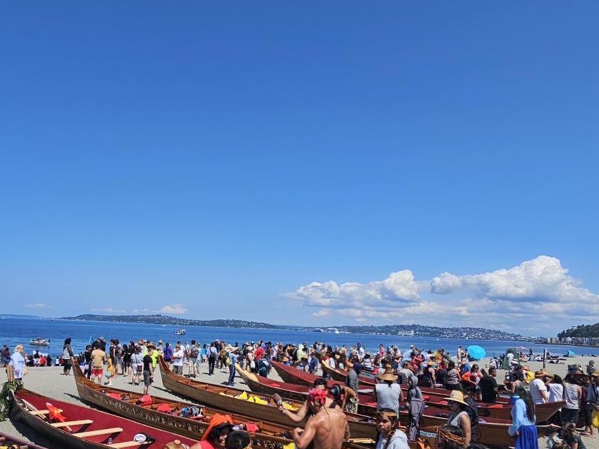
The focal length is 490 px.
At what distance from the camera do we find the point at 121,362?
24303 millimetres

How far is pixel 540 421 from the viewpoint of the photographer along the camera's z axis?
12630mm

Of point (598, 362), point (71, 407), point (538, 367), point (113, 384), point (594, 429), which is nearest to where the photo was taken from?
point (71, 407)

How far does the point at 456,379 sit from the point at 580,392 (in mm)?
4878

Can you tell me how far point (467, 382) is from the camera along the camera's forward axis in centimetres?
1499

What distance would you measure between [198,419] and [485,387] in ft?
28.4

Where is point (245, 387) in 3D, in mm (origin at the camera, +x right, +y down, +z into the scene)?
(-2386, 7342, 20429)

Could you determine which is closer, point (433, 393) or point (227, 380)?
point (433, 393)

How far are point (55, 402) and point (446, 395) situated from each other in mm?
10751

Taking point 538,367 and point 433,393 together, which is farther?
point 538,367

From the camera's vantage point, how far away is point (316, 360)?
23.2 m

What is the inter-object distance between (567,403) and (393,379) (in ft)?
17.5

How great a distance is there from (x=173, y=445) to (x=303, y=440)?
97.1 inches

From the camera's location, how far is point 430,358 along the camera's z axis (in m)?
24.7

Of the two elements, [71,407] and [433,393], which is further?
[433,393]

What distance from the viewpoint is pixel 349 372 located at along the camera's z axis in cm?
1539

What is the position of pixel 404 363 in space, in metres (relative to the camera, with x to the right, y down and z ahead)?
(4.38, 6.13, 20.39)

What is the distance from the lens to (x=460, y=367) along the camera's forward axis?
68.0ft

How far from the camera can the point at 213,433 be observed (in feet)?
16.3

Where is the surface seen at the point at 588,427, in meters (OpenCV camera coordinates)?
(7.57, 5.50, 12.85)

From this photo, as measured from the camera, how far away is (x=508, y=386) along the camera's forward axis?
52.6 ft

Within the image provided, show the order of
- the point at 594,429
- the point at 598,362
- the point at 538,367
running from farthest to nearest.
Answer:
the point at 598,362, the point at 538,367, the point at 594,429

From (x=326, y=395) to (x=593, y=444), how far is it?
33.6 ft
